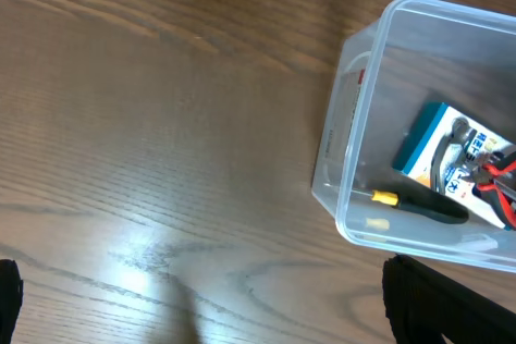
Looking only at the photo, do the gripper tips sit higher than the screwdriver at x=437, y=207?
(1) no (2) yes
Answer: 1
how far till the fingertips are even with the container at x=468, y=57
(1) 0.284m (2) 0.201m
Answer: 1
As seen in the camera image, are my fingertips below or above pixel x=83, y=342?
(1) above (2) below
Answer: 1
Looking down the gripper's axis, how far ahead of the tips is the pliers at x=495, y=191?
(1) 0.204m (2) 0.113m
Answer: 1
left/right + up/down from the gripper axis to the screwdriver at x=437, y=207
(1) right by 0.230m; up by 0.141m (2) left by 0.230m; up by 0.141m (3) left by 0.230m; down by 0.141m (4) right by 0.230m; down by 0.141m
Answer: 4
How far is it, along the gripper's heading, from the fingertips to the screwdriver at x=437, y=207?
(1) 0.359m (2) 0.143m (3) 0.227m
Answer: 3
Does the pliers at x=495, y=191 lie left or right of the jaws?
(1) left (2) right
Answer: 2
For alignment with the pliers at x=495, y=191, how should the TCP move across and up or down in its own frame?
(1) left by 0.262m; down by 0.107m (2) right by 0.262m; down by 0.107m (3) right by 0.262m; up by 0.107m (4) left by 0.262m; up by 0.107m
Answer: 2
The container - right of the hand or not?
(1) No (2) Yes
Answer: 2
